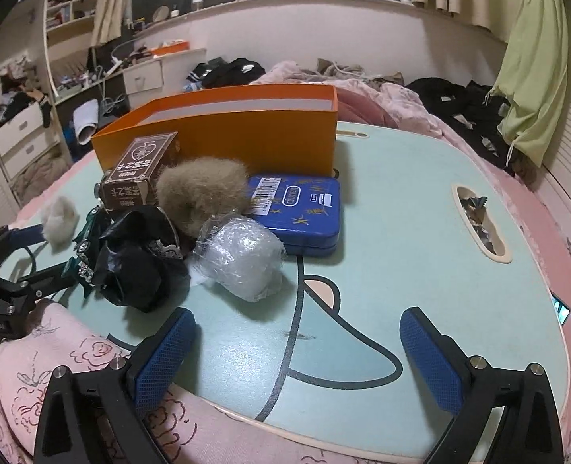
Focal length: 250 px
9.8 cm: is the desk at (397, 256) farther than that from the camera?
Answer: Yes
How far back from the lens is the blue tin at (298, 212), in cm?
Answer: It's about 14.1 cm away.
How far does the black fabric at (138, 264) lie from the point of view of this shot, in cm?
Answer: 9.8 cm, roughly.
